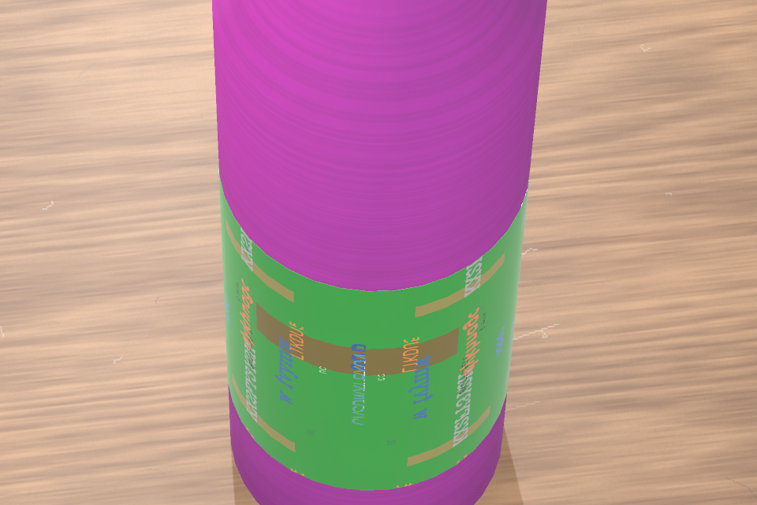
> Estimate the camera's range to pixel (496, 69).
82.7 cm
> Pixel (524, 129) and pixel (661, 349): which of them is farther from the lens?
pixel (661, 349)
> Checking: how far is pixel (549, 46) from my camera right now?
112.5 cm
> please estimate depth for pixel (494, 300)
92.5 cm
